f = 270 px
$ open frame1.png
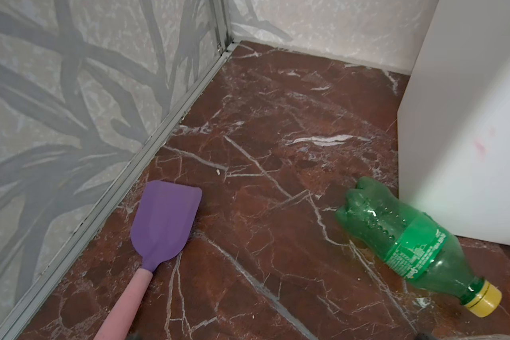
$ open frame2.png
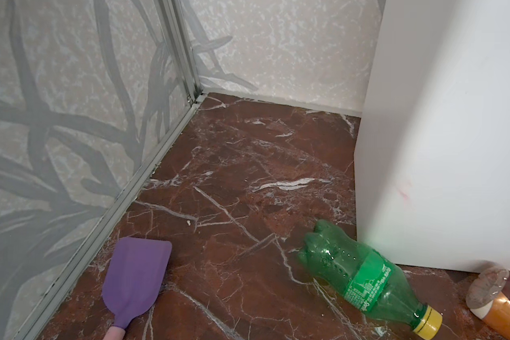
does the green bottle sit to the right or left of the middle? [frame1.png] right
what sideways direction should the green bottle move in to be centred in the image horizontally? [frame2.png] left
